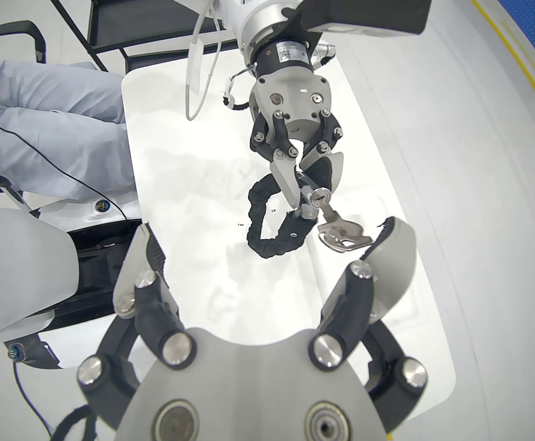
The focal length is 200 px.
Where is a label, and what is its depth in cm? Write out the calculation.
Location: (289, 51)
Endpoints: (277, 52), (306, 53)
Span in pixels = sqrt((306 - 277)^2 + (53 - 52)^2) = 29 px
Real span ≈ 2.8 cm
Distance = focal length * real span / span in pixels = 200 * 2.8 / 29 = 19.3 cm
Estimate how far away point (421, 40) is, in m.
1.454
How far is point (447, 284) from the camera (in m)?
1.065
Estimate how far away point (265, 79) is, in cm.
17.8
